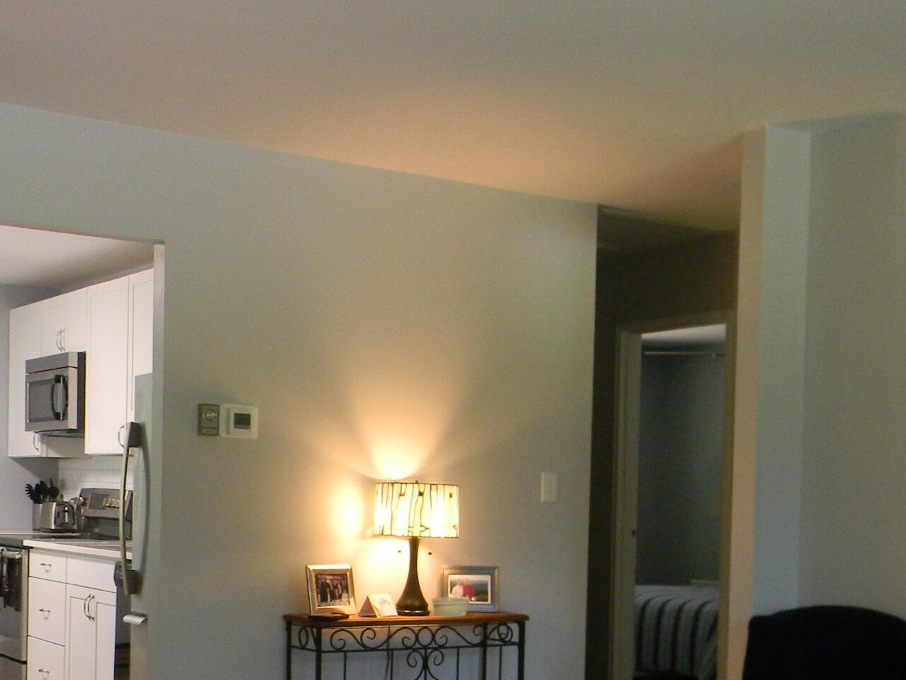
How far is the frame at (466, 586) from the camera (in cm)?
578.1
